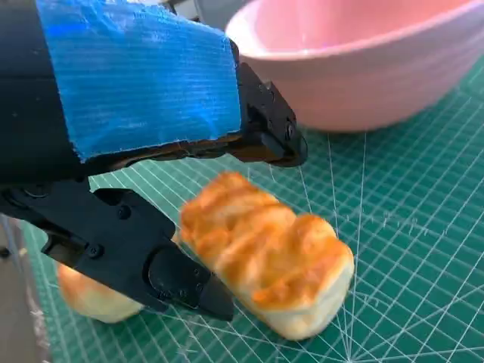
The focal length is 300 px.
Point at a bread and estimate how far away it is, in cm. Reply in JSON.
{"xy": [281, 261], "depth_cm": 13.9}
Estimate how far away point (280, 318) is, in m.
0.131
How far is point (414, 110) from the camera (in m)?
0.189
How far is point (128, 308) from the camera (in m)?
0.174
